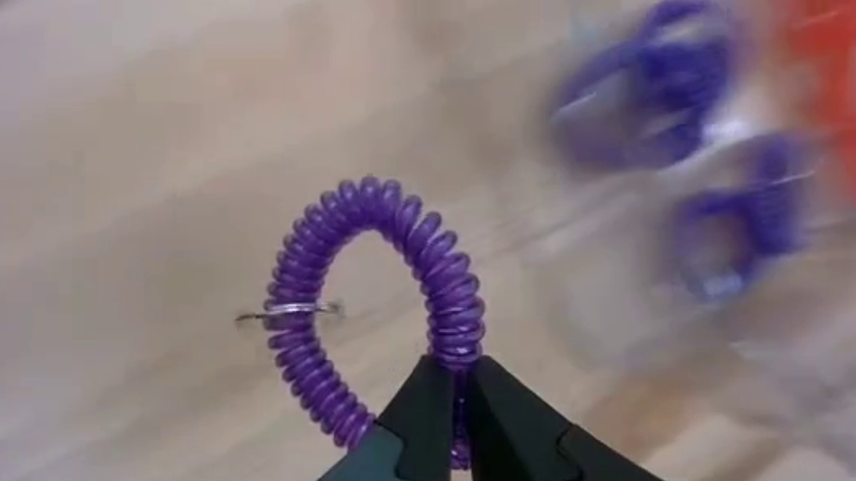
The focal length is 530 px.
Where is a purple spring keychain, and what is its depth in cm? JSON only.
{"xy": [680, 72], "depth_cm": 21.8}
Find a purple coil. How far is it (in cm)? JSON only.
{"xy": [367, 206], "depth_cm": 10.7}
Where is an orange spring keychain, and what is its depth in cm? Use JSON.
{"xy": [840, 20], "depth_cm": 26.3}
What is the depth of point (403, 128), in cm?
20.1
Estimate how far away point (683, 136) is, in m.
0.234
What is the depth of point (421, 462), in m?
0.064
